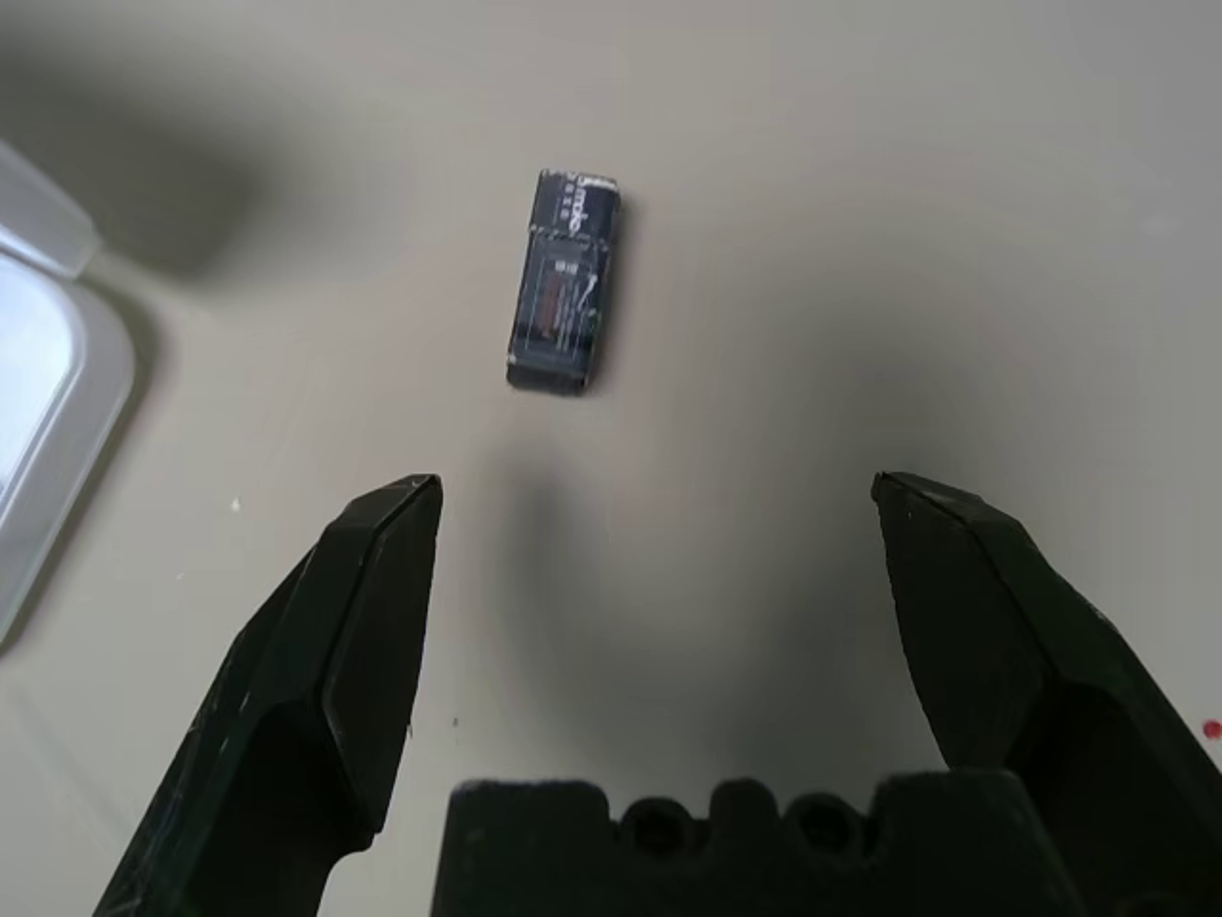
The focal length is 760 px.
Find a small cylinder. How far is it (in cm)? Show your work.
Location: (562, 306)
Endpoints: (547, 391), (584, 176)
Span in pixels = √((584 - 547)² + (391 - 176)²) = 218 px
True span ≈ 4.3 cm
Depth = focal length × true span / span in pixels = 760 × 4.3 / 218 = 15.0 cm
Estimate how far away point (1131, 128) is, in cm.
15.9
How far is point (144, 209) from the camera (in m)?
0.158
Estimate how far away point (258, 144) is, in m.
0.158
